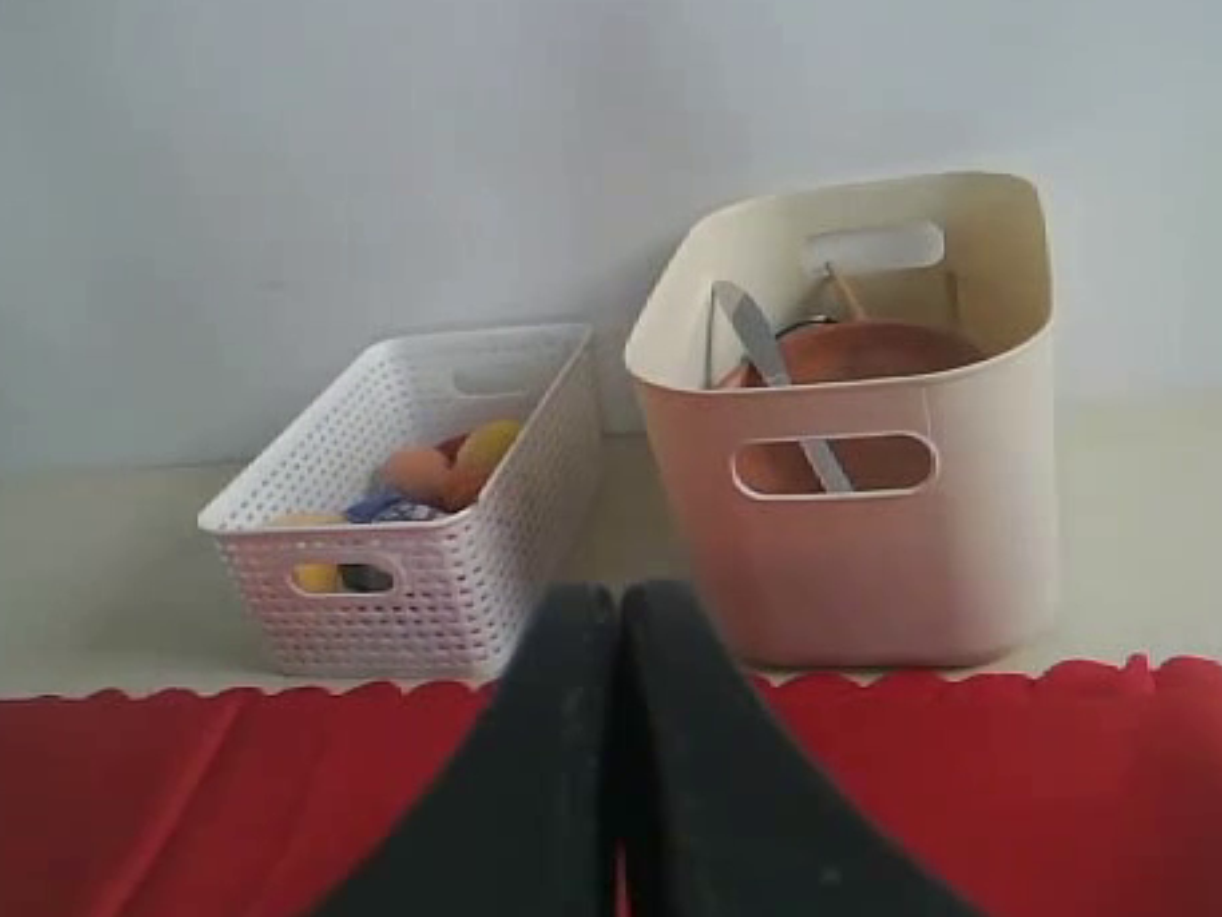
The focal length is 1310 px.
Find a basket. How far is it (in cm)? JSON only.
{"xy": [471, 573], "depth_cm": 59.8}
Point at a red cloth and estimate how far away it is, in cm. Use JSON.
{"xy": [102, 848], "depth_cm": 55.4}
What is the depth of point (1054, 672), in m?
0.530
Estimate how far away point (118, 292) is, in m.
0.881
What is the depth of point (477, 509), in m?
0.589
